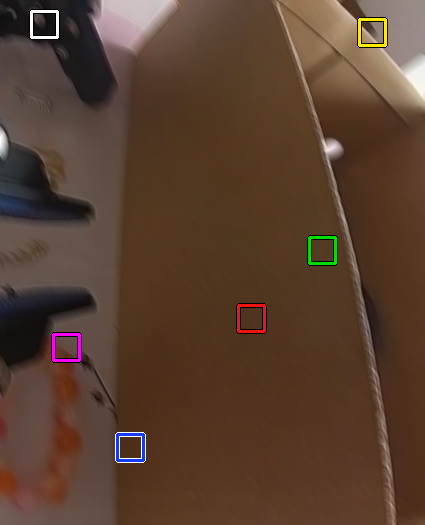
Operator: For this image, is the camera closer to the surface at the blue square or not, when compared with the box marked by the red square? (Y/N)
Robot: N
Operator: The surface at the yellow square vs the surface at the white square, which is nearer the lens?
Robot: the surface at the white square
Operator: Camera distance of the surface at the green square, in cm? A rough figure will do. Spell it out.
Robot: nine centimetres
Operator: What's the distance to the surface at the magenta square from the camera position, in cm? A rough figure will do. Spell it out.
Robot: fifteen centimetres
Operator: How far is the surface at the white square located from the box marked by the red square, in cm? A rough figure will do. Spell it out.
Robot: twelve centimetres
